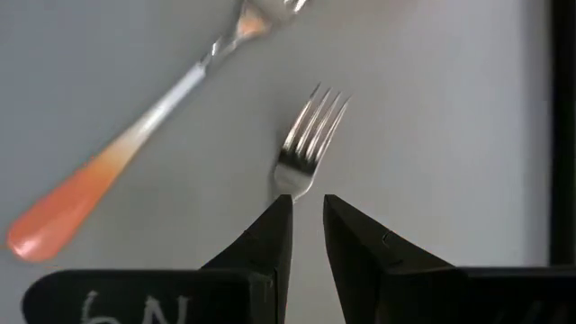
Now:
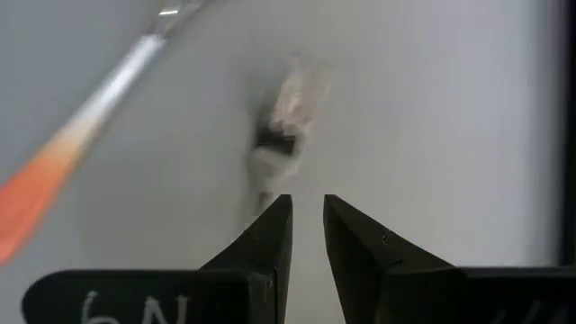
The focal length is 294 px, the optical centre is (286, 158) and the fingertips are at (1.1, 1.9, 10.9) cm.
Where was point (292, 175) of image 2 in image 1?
[308, 190]
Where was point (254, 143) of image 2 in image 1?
[274, 165]
